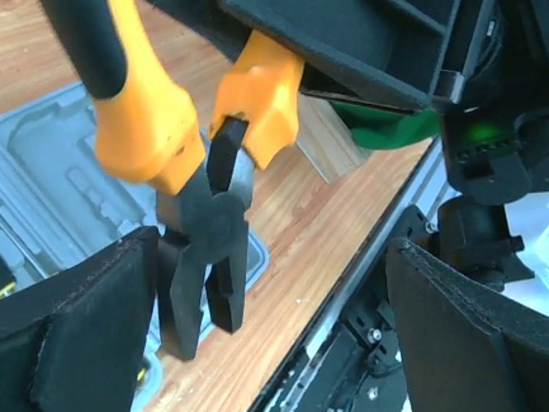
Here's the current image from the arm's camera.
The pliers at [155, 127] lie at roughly 9.8 centimeters from the camera.
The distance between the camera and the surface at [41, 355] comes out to 7.8 centimeters.
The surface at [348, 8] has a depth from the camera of 12.3 centimeters.
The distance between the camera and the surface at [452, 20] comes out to 14.5 centimeters.
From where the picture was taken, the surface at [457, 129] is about 26.9 centimeters away.
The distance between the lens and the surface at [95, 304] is 10.1 centimeters.
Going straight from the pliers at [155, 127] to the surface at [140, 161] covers 0.8 centimeters.
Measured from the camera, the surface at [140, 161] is 10.0 centimeters away.
